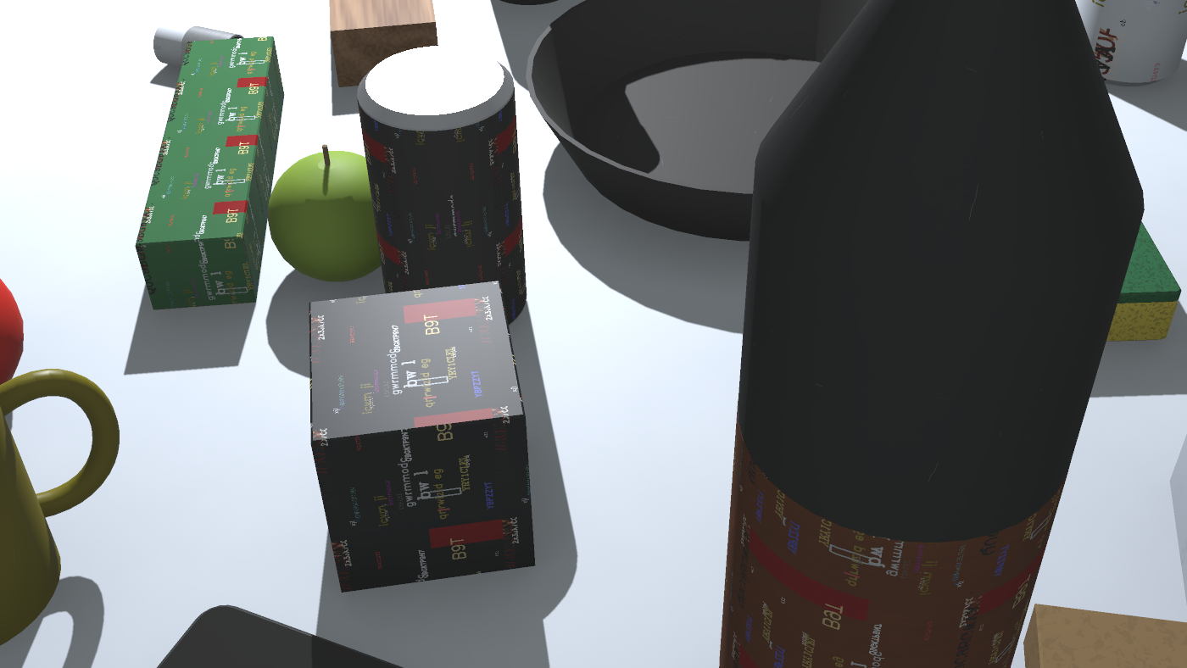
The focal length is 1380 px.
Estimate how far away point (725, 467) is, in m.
0.572
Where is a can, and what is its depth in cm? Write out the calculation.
Pixel: (444, 171)
Edges: (370, 192), (520, 183)
Span in pixels = √((520 - 370)² + (192 - 183)²) = 150 px
Real span ≈ 6.4 cm
Distance = focal length · real span / span in pixels = 1380 · 6.4 / 150 = 58.9 cm
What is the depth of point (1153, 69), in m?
0.790
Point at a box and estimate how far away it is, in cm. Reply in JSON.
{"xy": [420, 436], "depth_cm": 47.8}
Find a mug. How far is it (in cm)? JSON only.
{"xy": [29, 509], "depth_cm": 50.4}
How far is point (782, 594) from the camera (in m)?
0.371
